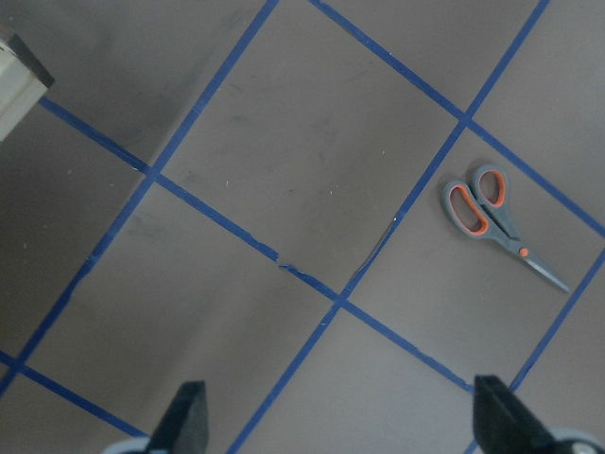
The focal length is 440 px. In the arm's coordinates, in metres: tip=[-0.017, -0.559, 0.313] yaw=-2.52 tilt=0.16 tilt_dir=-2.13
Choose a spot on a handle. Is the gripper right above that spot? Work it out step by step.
Handle: pixel (494, 203)
Spot straight below the gripper: (276, 271)
Offset right in the picture ≈ 0.242 m
Offset up in the picture ≈ 0.065 m
Picture right, in the arm's axes = (cos(yaw), sin(yaw)) = (cos(-2.52), sin(-2.52)) = (-0.813, -0.582)
Picture up, in the arm's axes = (-sin(yaw), cos(yaw)) = (0.582, -0.813)
Move = offset right * picture right + offset up * picture up = 0.242 * (-0.813, -0.582) + 0.065 * (0.582, -0.813) = (-0.159, -0.194) m
Goal = tip + move = (-0.017, -0.559) + (-0.159, -0.194) = (-0.176, -0.753) m
Distance to move = sqrt((-0.159)^2 + (-0.194)^2) = 0.251 m
Lined up (within 0.02 m)? 0.251 >= 0.02, so no
